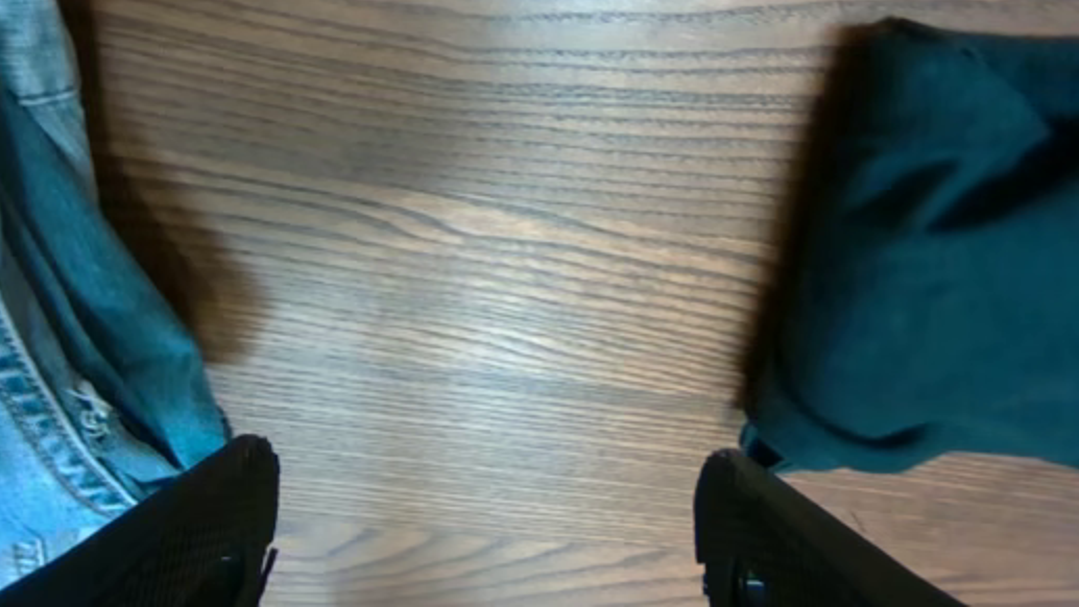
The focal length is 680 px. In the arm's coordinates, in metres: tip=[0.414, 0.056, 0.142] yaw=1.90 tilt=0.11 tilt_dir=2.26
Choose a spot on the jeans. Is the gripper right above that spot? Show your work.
Jeans: at (19, 409)
Where the gripper would land: (444, 156)
Offset right in the picture ≈ -0.115 m
Offset up in the picture ≈ -0.046 m
Picture right, in the arm's axes = (cos(yaw), sin(yaw)) = (cos(1.90), sin(1.90)) = (-0.323, 0.946)
Picture up, in the arm's axes = (-sin(yaw), cos(yaw)) = (-0.946, -0.323)
Move = offset right · picture right + offset up · picture up = -0.115 · (-0.323, 0.946) + (-0.046) · (-0.946, -0.323) = (0.081, -0.094) m
Target = tip + move = (0.414, 0.056) + (0.081, -0.094) = (0.495, -0.038) m
Length of the move = √(0.081² + (-0.094)²) = 0.124 m
Lined up (within 0.02 m)? 0.124 ≥ 0.02, so no
